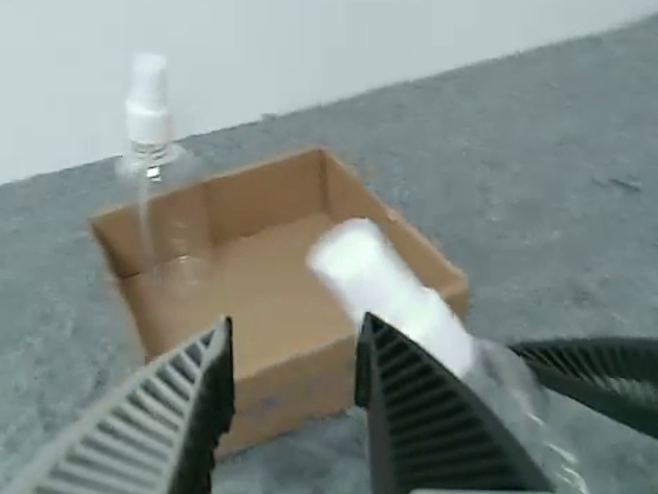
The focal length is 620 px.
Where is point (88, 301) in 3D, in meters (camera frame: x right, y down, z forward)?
(-0.152, 0.034, 0.388)

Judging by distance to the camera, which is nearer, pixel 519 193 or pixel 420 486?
pixel 420 486

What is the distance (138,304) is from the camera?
0.408m

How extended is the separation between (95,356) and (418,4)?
43.0 cm

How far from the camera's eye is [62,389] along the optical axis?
34.0cm

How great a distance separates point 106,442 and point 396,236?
1.024ft

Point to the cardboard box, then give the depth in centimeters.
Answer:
(251, 198), 43.9 centimeters

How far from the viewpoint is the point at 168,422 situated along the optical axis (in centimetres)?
9.5

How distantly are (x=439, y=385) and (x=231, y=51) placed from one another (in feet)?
1.549

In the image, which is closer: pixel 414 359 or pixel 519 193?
pixel 414 359

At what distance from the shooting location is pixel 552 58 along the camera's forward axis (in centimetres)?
62.3

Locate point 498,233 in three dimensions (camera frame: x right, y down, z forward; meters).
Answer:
(0.121, -0.010, 0.452)

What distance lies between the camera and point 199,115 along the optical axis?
55.6 centimetres

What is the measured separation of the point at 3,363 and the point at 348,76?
1.299ft

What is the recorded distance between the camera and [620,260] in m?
0.432

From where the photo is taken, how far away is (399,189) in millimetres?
483

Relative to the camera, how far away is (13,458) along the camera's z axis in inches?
12.40

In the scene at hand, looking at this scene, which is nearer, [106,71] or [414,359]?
[414,359]
